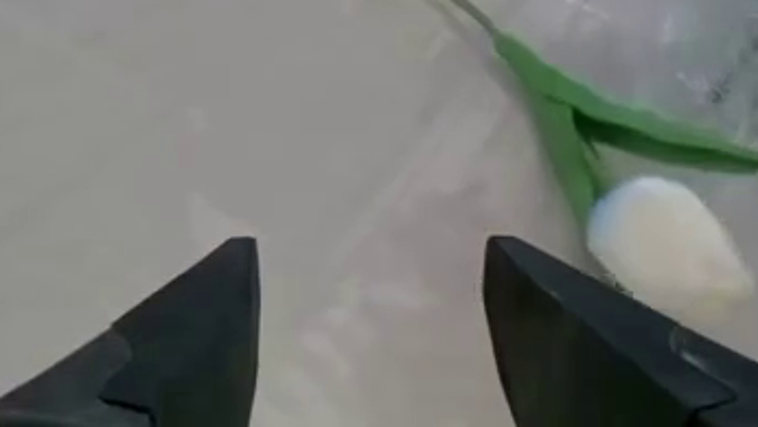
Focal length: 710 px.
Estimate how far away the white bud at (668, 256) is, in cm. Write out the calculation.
Actual span ≈ 4.6 cm
Edge pixels: (611, 188), (718, 316)
Apparent span = sqrt((718 - 611)^2 + (316 - 188)^2) = 167 px
Depth = focal length * actual span / apparent span = 710 * 4.6 / 167 = 19.6 cm
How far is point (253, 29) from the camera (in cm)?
29.1
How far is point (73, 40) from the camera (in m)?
0.276
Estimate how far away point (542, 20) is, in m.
0.314
